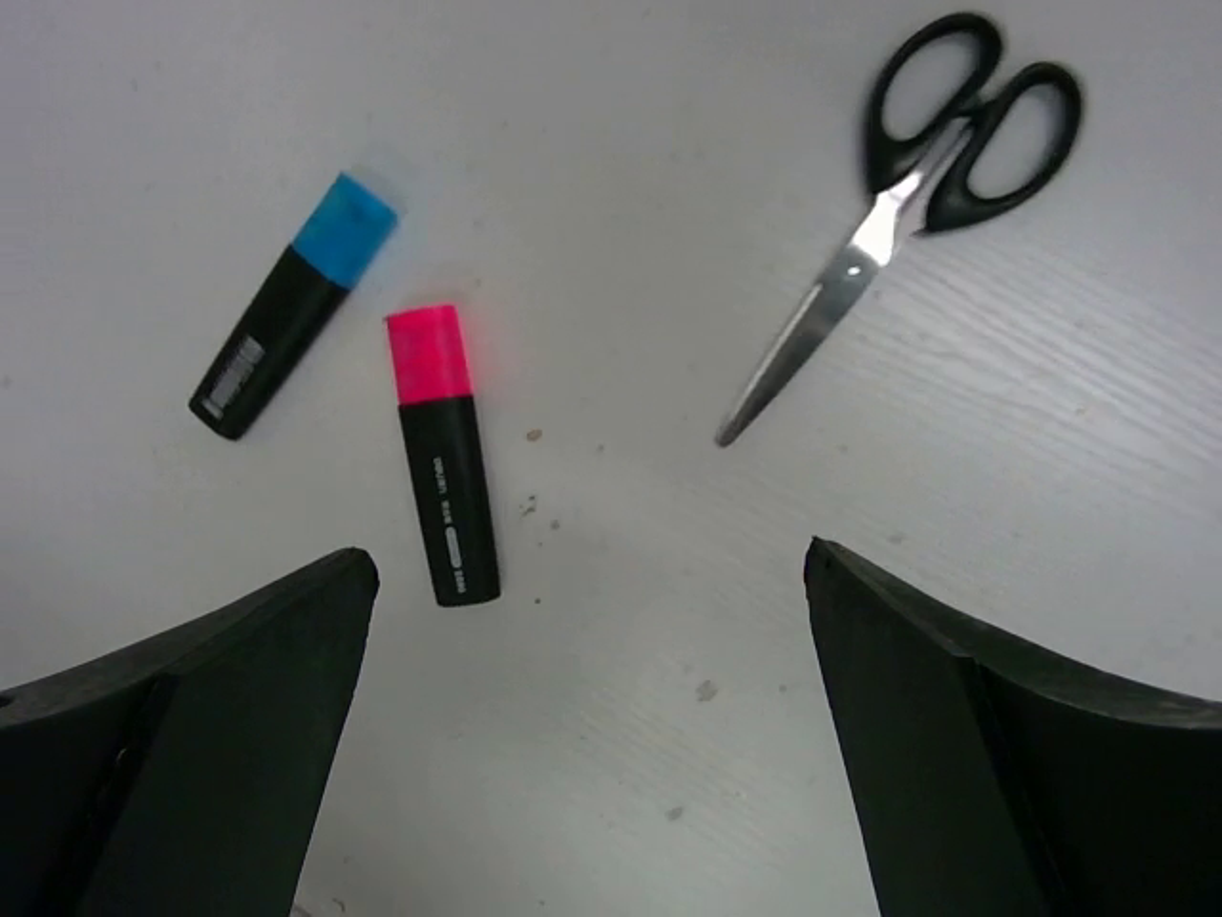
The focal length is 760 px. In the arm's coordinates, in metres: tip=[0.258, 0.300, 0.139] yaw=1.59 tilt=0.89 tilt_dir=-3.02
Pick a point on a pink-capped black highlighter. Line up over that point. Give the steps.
Pink-capped black highlighter: pixel (440, 421)
Spot straight below the gripper: (646, 522)
Error right in the image ≈ -0.069 m
Error up in the image ≈ 0.036 m
Image right, in the arm's axes = (cos(yaw), sin(yaw)) = (cos(1.59), sin(1.59)) = (-0.019, 1.000)
Image up, in the arm's axes = (-sin(yaw), cos(yaw)) = (-1.000, -0.019)
Move = error right · image right + error up · image up = -0.069 · (-0.019, 1.000) + 0.036 · (-1.000, -0.019) = (-0.035, -0.070) m
New position = tip + move = (0.258, 0.300) + (-0.035, -0.070) = (0.223, 0.230) m
Length of the move = √((-0.035)² + (-0.070)²) = 0.078 m
Lined up before the move (within 0.02 m)? 0.078 ≥ 0.02, so no
